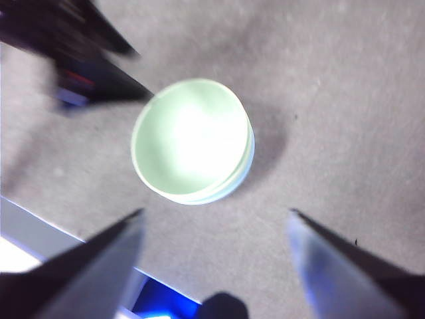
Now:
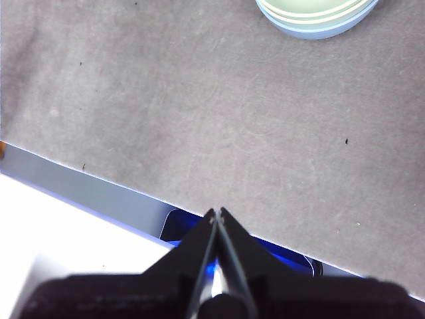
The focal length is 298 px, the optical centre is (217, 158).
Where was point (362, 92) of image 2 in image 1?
[371, 194]
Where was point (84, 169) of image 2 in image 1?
[79, 235]
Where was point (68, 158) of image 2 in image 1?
[64, 221]
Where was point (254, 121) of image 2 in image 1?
[264, 207]
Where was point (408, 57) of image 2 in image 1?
[414, 167]
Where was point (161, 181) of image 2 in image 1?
[161, 258]
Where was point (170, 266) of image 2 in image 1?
on the gripper
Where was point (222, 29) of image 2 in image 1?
hidden
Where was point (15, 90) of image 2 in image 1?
[22, 144]
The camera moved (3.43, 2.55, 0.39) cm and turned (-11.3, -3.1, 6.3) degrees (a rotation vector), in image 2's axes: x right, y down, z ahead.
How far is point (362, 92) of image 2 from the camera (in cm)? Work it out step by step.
Same point in image 1: (371, 194)
Lens distortion: small
With the camera's turn undone = (371, 194) rotated by (11.3, 3.1, -6.3) degrees = (392, 117)
Shift in x = 392 - 362 = 30 px
Pixels from centre = 392 - 217 = 175 px
Depth = (focal length · move right - pixels from centre · move ahead) / shift = (298 · 3.43 - 175 · 0.39) / 30 = (1022.14 - 68.25) / 30 = 953.89 / 30 = 31.8 cm
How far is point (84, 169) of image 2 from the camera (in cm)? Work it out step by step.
Same point in image 1: (79, 235)
Lens distortion: small
With the camera's turn undone = (79, 235) rotated by (11.3, 3.1, -6.3) degrees = (108, 187)
Shift in x = 108 - 84 = 24 px
Pixels from centre = 108 - 217 = -109 px
Depth = (focal length · move right - pixels from centre · move ahead) / shift = (298 · 3.43 - (-109) · 0.39) / 24 = (1022.14 - (-42.51)) / 24 = 1064.65 / 24 = 44.4 cm
